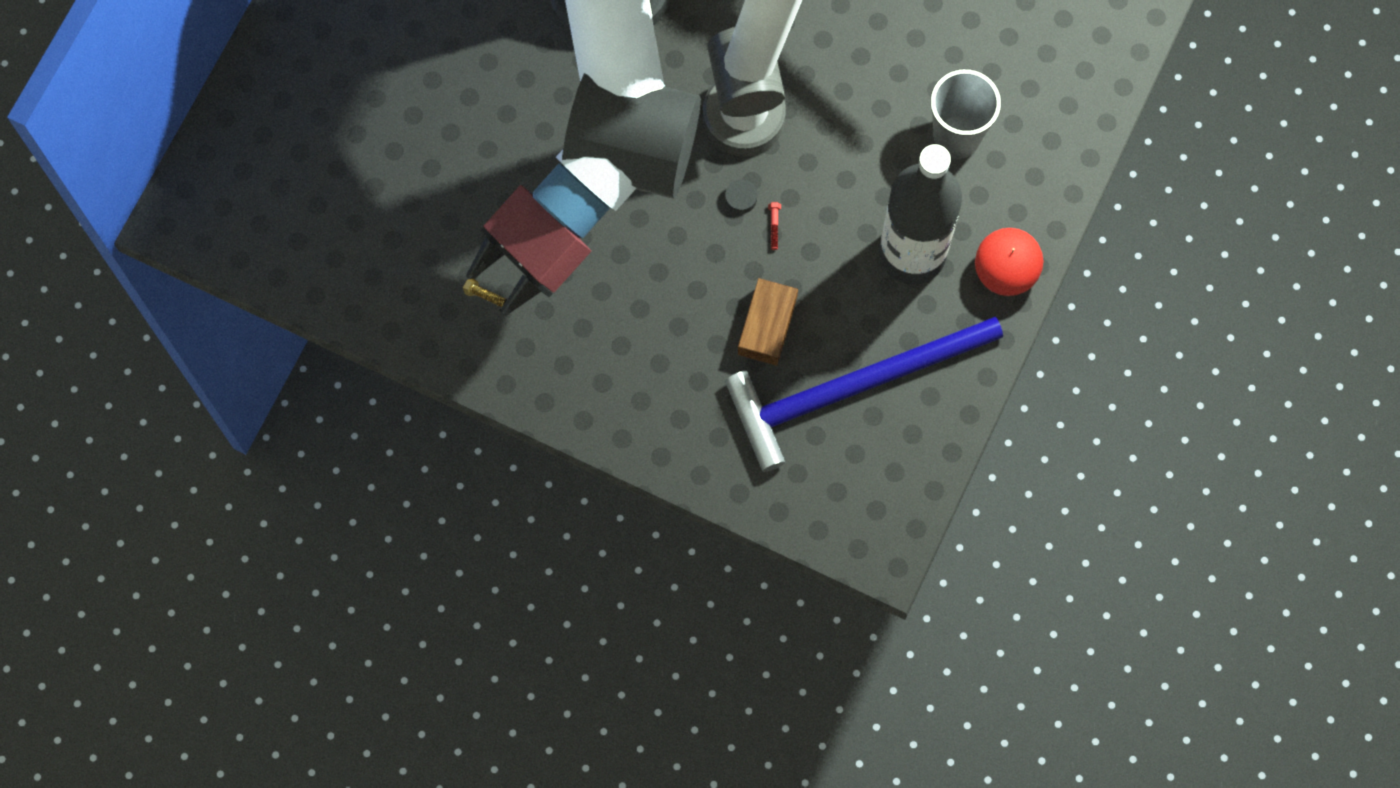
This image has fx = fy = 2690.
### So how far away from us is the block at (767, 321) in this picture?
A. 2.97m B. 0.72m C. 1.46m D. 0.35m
A

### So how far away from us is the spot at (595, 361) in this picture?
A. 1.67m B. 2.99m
B

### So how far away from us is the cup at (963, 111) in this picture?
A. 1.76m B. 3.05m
B

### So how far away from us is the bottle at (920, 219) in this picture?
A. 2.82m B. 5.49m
A

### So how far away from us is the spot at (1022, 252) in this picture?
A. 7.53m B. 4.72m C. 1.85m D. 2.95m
D

